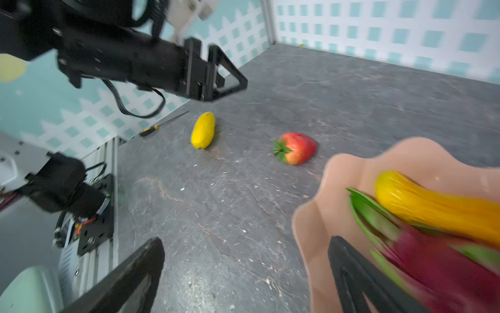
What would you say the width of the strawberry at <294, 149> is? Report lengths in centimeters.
Close to 7.5 centimeters.

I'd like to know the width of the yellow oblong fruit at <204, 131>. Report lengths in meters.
Approximately 0.050 meters.

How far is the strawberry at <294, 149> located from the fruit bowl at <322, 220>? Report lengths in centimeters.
Roughly 11.8 centimeters.

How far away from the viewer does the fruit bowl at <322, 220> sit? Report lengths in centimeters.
22.2 centimeters or so.

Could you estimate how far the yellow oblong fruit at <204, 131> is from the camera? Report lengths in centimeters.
Its depth is about 41.7 centimeters.

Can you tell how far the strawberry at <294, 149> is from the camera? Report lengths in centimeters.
I'd estimate 30.3 centimeters.

